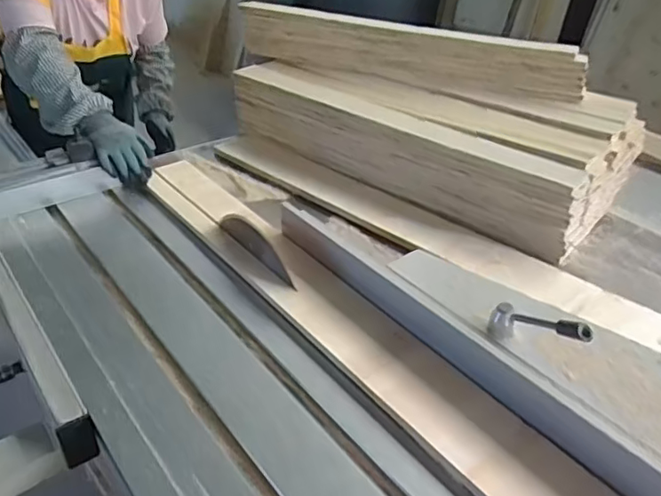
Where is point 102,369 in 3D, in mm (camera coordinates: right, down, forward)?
(-295, 157, 730)

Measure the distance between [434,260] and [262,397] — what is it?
1.073 ft

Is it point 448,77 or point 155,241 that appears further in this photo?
point 448,77

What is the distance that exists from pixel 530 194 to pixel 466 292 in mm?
228

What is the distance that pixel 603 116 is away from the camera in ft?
3.492

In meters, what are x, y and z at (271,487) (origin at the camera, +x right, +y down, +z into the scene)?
(-0.063, 0.257, 0.606)

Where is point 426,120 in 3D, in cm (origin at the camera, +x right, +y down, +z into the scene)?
(18.4, -24.5, 108.5)

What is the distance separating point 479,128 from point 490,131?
0.023 metres

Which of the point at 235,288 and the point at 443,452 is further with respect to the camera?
the point at 235,288

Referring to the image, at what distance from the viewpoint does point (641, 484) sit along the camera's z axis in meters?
0.566

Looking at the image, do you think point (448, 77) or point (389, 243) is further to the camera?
point (448, 77)

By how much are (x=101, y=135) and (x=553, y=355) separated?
2.835ft

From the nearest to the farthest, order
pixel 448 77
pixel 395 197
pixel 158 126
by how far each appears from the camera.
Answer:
pixel 395 197 < pixel 448 77 < pixel 158 126

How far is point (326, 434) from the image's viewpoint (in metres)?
0.668

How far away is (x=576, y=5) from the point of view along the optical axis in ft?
7.020

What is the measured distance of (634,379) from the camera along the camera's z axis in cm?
67.2

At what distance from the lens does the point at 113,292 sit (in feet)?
2.806

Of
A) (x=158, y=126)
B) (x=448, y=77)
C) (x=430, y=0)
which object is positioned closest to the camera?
(x=448, y=77)

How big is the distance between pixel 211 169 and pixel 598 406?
828mm

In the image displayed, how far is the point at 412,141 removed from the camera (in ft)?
3.365

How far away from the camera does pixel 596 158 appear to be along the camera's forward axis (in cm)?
92.4

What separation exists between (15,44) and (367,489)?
3.442ft

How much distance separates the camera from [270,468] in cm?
62.2
